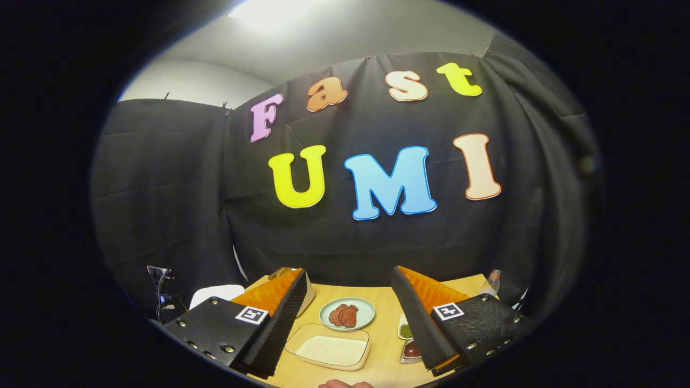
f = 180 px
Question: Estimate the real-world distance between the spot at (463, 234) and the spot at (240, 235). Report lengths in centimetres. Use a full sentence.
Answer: The distance from the spot at (463, 234) to the spot at (240, 235) is 118 cm.

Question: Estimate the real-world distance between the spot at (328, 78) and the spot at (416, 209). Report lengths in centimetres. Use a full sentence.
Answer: The distance from the spot at (328, 78) to the spot at (416, 209) is 87 cm.

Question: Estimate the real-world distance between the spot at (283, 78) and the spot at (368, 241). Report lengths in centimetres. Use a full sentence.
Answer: The distance from the spot at (283, 78) to the spot at (368, 241) is 259 cm.

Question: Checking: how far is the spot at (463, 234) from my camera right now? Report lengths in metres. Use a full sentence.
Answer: The range from the camera to the spot at (463, 234) is 0.58 m.

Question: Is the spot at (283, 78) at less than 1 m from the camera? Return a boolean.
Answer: False

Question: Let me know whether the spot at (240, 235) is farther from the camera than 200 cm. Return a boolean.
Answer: False

